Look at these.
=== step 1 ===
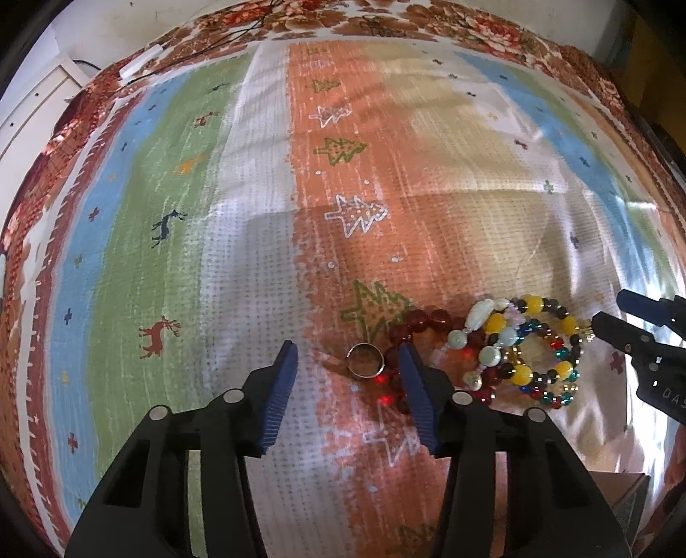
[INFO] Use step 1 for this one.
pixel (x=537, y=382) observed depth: 0.117 metres
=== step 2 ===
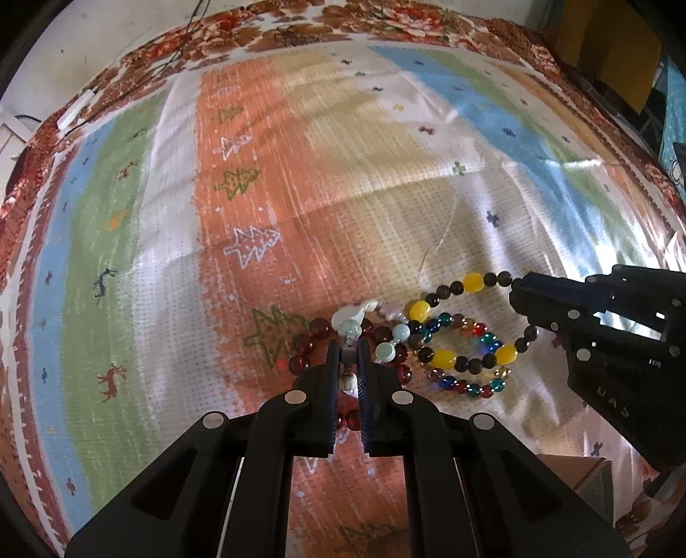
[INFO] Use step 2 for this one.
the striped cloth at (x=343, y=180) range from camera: 0.200 metres
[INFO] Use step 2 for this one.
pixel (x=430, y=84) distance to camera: 0.290 metres
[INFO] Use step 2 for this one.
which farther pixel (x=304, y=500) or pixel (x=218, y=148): Pixel (x=218, y=148)
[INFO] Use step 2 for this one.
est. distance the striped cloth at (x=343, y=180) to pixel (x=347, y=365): 0.145 metres
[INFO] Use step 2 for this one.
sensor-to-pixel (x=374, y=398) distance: 0.078 metres
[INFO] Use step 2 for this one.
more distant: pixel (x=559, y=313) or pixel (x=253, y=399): Pixel (x=253, y=399)
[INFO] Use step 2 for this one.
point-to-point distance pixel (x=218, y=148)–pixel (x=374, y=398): 0.263 metres
